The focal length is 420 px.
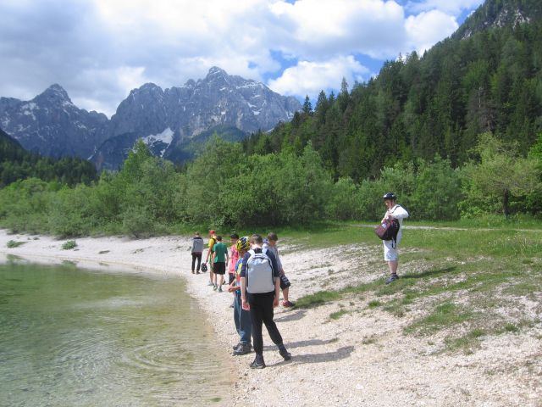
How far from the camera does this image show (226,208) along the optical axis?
150ft

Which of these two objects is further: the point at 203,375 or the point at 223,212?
the point at 223,212

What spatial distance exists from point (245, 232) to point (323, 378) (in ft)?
119

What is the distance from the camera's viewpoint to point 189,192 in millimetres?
49812

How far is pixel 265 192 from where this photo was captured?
44938 mm

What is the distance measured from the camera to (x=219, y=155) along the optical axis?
50750mm

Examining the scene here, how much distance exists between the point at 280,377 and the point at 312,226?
3455 cm

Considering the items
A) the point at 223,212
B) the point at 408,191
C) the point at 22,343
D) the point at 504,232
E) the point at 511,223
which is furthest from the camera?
the point at 408,191

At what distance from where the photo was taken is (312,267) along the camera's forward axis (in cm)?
2206

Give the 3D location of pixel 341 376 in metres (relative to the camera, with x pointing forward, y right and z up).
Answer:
(8.12, 1.38, -3.39)

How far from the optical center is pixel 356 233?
3331 centimetres

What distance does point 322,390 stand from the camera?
303 inches

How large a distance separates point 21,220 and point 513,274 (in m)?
73.0

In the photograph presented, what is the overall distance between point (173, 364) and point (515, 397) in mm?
7281

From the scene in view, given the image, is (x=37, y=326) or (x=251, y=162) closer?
(x=37, y=326)

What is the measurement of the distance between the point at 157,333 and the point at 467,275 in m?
9.65

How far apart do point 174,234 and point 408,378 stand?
41.5 meters

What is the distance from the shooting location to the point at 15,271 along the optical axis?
101 feet

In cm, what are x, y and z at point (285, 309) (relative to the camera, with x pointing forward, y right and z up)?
(1434, 51, -364)

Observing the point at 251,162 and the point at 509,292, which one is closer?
the point at 509,292

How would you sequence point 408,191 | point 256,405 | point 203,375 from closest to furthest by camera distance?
1. point 256,405
2. point 203,375
3. point 408,191

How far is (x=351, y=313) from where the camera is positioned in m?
12.0

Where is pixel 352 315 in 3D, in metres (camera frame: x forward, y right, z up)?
(11.77, 2.32, -3.18)
